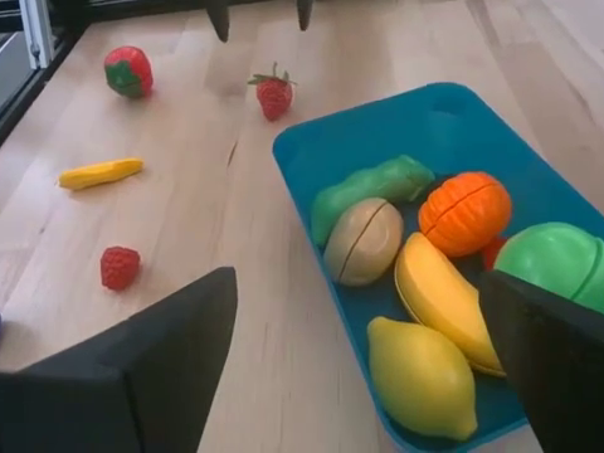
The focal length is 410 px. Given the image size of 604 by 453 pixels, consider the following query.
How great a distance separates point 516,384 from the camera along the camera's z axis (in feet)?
0.30

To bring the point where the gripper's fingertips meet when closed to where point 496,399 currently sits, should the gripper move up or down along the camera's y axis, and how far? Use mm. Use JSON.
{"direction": "down", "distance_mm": 67}

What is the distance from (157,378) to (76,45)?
0.60 meters

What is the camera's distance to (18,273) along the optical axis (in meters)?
0.30

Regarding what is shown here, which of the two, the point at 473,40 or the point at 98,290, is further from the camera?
the point at 473,40

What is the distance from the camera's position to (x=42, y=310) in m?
0.28

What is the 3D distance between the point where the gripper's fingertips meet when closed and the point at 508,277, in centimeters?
3.6

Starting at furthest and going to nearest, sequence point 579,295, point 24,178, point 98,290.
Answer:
point 24,178
point 98,290
point 579,295

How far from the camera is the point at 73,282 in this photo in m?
0.29

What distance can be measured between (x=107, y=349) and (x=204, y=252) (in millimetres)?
230

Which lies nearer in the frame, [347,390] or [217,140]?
[347,390]

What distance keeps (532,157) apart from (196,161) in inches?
10.05

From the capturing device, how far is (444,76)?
37.9cm

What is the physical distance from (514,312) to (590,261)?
4.14 inches

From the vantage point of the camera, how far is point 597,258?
165 millimetres

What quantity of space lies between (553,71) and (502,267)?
27.5 cm

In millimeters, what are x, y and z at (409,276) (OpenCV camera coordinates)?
(58, 27, 219)

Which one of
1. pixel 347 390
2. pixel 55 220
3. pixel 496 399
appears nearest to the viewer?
pixel 496 399

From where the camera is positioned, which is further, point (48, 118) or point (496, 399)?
point (48, 118)

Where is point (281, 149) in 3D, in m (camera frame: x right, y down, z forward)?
(-0.012, -0.047, 0.253)

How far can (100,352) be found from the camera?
62mm

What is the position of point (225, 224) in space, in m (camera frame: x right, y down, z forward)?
(-0.055, -0.001, 0.303)

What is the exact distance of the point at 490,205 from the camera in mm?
218

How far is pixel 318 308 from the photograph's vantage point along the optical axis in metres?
0.25

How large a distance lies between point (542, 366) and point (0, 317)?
307 mm

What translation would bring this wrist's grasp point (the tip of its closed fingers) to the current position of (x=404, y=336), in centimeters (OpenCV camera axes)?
(3.1, 3.3, 8.0)

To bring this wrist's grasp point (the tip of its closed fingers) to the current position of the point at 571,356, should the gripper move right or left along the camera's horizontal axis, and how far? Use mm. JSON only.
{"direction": "right", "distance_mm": 33}
